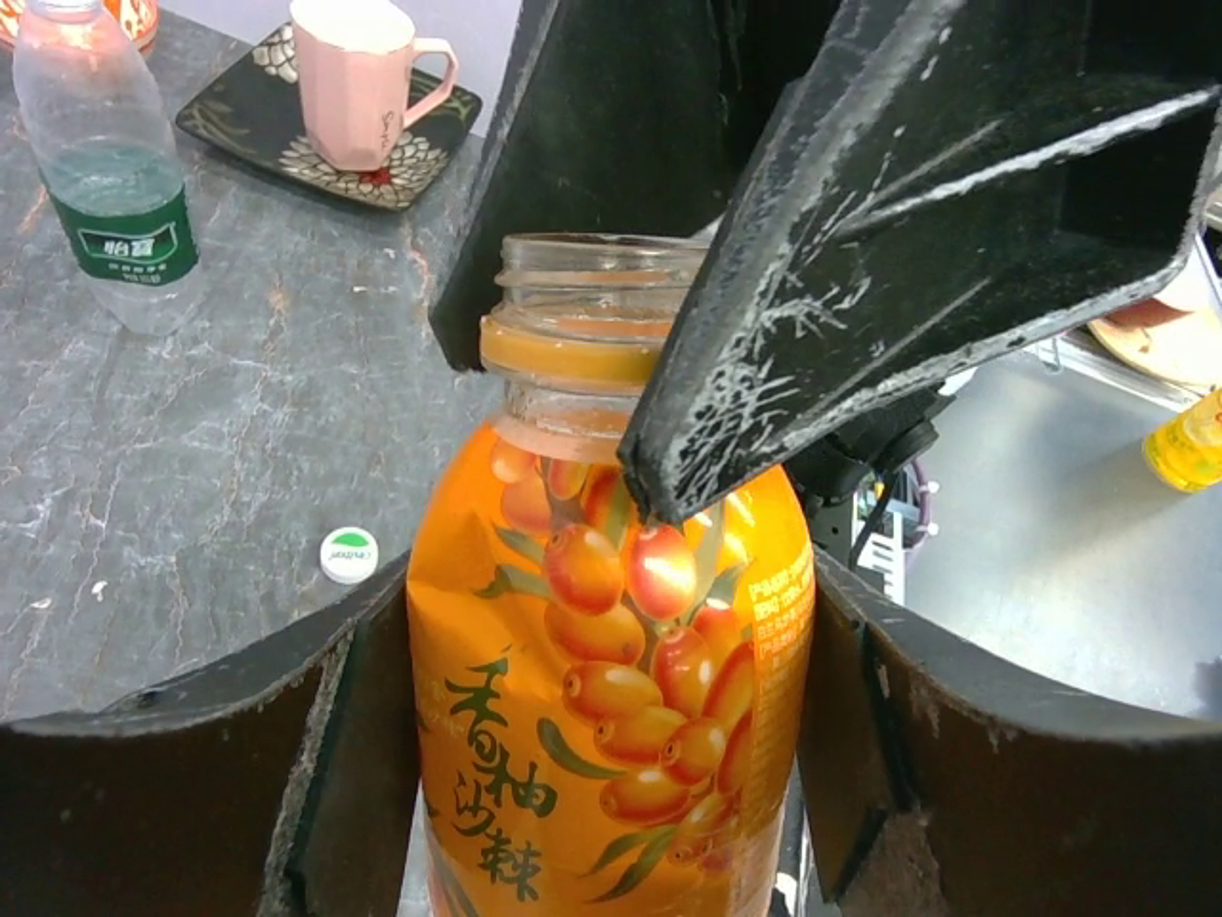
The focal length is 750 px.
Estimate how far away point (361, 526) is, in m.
0.461
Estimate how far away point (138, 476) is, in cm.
43.7
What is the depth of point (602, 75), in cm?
11.5
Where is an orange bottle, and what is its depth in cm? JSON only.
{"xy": [608, 660], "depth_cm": 9.2}
